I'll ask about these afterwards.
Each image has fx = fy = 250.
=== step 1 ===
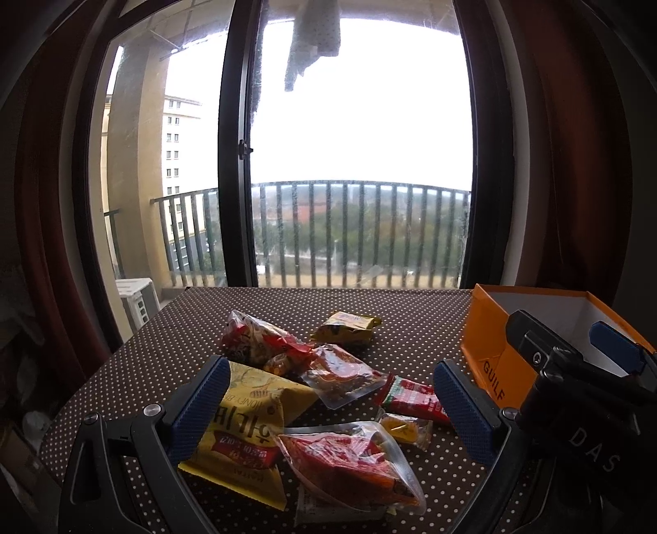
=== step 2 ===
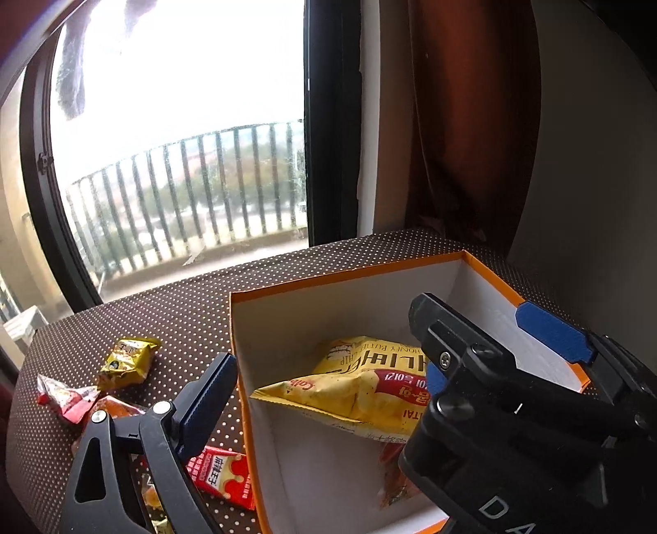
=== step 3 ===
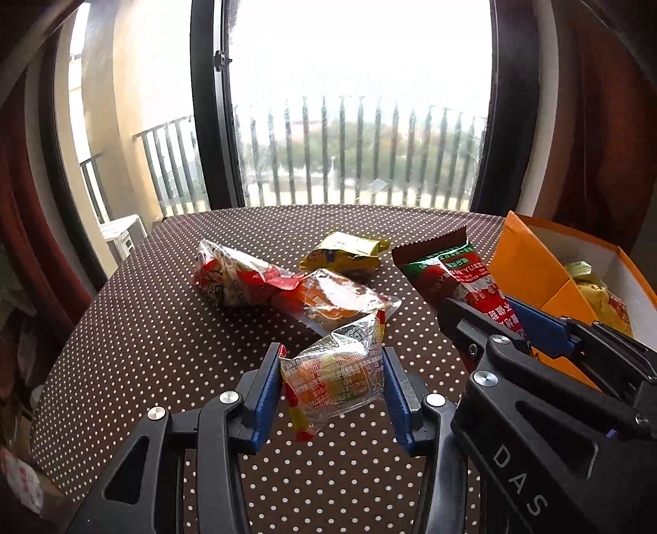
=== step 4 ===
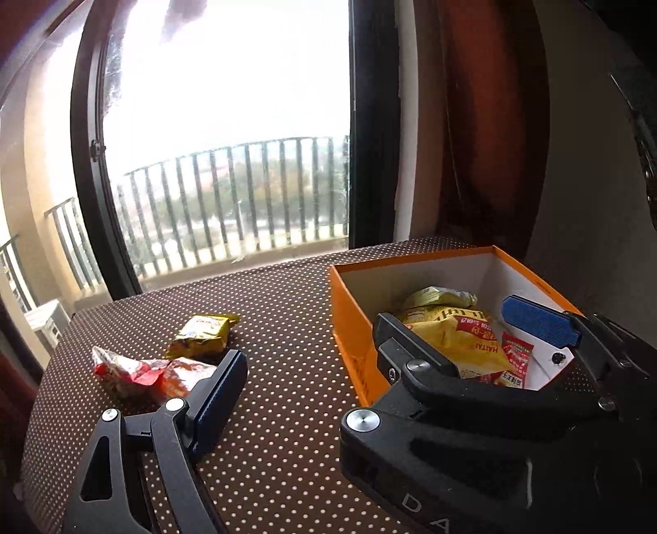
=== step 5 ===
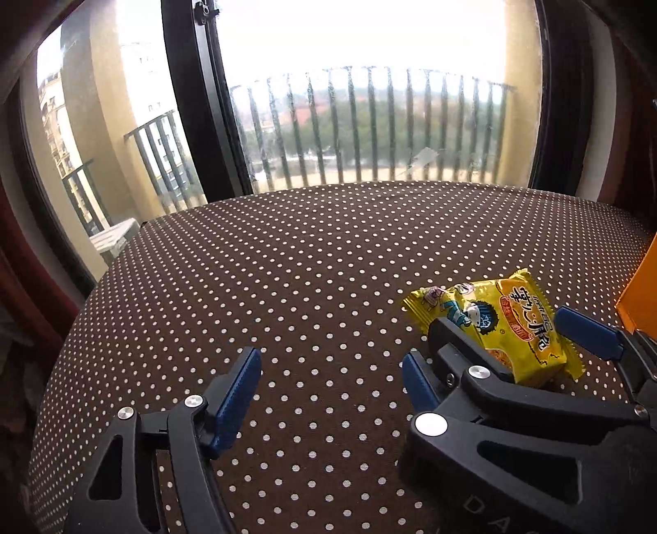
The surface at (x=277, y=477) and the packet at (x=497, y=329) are 13.5 cm apart.
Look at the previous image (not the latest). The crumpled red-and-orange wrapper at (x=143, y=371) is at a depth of 23.7 cm.
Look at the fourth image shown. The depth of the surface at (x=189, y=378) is 25.2 cm.
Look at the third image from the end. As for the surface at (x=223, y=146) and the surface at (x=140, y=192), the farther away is the surface at (x=140, y=192).
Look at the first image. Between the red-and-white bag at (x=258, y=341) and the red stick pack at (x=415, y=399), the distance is 22.7 cm.
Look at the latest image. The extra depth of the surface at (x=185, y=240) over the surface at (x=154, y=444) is 21.1 cm.
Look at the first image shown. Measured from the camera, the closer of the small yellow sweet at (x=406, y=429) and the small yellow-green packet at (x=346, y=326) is the small yellow sweet.
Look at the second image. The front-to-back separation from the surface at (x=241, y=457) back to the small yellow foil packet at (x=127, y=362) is 4.8 cm.
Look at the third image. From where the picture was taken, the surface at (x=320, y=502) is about 13.5 cm away.
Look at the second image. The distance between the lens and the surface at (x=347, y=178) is 59.1 cm.
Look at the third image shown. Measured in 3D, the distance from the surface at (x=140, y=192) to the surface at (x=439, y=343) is 245.9 cm.
